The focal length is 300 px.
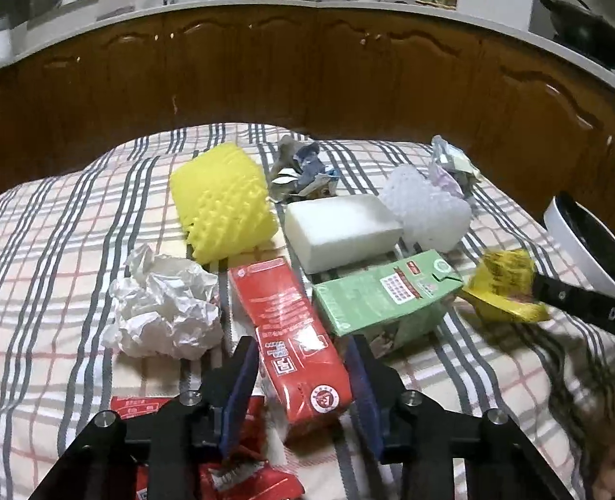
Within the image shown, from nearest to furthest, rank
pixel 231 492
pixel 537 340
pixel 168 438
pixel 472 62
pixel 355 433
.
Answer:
pixel 168 438 < pixel 231 492 < pixel 355 433 < pixel 537 340 < pixel 472 62

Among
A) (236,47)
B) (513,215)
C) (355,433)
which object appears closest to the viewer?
(355,433)

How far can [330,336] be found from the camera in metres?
0.13

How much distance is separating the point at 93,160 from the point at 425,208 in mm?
1429

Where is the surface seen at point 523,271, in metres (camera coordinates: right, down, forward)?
(0.152, 0.013, 0.168)

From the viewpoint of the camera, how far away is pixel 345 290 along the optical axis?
0.475ft

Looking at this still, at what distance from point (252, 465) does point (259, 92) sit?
1.48 m

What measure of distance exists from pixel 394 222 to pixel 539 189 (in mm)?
642

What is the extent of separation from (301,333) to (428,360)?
0.09 metres

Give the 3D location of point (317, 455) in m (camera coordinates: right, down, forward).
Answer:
(0.005, 0.100, 0.120)

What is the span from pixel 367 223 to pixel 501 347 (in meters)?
0.13

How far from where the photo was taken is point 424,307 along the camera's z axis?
14.7cm

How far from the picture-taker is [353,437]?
0.421ft

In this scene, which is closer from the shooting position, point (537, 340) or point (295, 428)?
point (295, 428)

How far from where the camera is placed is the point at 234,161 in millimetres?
210

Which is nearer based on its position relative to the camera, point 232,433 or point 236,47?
point 232,433

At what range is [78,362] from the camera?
13.8 cm

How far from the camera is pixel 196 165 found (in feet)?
0.70

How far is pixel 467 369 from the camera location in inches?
6.13

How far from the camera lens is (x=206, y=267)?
20.1 centimetres

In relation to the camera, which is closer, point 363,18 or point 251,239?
point 251,239

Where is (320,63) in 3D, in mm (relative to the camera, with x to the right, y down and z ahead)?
(66, -899, 1229)

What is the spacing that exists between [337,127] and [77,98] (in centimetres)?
119.8
